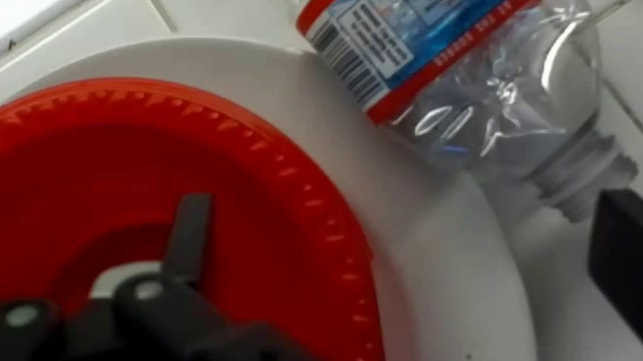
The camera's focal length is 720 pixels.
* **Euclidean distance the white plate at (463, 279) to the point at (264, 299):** 6 centimeters.
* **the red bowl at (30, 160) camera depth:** 20 centimeters.
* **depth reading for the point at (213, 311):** 11 centimeters.
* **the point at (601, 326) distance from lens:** 24 centimeters.
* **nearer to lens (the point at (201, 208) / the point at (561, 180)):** The point at (201, 208).
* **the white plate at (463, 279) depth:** 23 centimeters.
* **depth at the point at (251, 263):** 22 centimeters.
